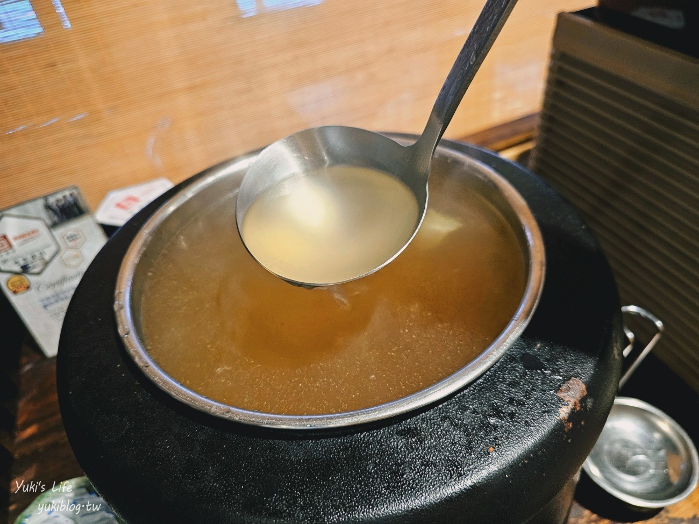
Please tell me the depth of the paper card at (129, 201) as seen from the camera. No need to be exact. Answer: Around 651 mm
camera to point (369, 337) distance pls
No need to be exact. Answer: Around 447 mm
What's the z-distance of point (83, 238) from the camera? No need to be exact. Answer: Around 626 mm
what is distance of point (84, 60) to the camera
No need to be exact. Answer: Around 589 mm
How far into the scene is point (414, 164), counting from the camera? No need to be exact. Answer: Around 497 mm
Distance from point (369, 337) to the paper card at (129, 201)? No need to be exact. Answer: Around 318 mm
